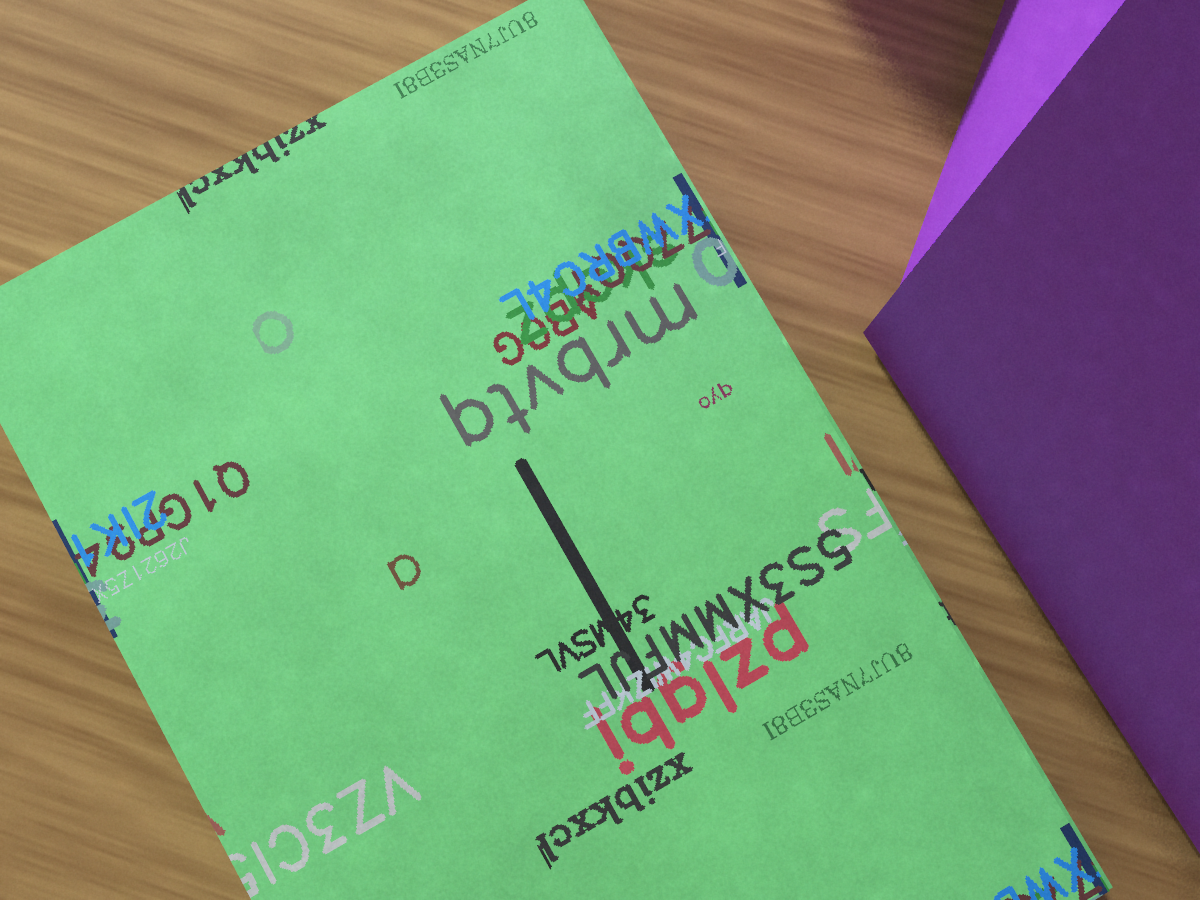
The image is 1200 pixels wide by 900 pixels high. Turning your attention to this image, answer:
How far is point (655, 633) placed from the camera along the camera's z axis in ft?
0.966

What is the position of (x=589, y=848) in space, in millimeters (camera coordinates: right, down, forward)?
(-2, 72, 289)

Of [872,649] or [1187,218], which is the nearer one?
[1187,218]

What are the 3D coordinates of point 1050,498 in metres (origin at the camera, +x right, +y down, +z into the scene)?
(0.073, 0.008, 0.262)

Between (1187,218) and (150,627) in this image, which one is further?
(150,627)

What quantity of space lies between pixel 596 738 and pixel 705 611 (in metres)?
0.030

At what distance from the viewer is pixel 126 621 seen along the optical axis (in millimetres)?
295

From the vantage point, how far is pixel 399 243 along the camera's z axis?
30.4 cm

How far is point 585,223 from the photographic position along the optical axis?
30.5 cm

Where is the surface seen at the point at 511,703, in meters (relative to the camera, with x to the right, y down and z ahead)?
(-0.016, 0.046, 0.293)

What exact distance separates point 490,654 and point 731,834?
5.4cm

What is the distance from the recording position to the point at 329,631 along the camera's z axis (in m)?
0.294

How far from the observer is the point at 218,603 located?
0.295 metres

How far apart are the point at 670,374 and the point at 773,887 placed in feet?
0.312

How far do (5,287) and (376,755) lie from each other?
112mm

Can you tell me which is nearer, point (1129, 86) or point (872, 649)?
point (1129, 86)

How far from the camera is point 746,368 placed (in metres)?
0.301

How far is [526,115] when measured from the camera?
0.308m

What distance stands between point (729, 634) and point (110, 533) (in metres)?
0.115

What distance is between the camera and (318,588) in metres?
0.295

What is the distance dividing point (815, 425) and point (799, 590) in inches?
1.21

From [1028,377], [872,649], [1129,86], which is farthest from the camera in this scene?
[872,649]

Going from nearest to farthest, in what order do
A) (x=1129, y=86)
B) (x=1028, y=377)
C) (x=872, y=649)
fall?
(x=1129, y=86) < (x=1028, y=377) < (x=872, y=649)
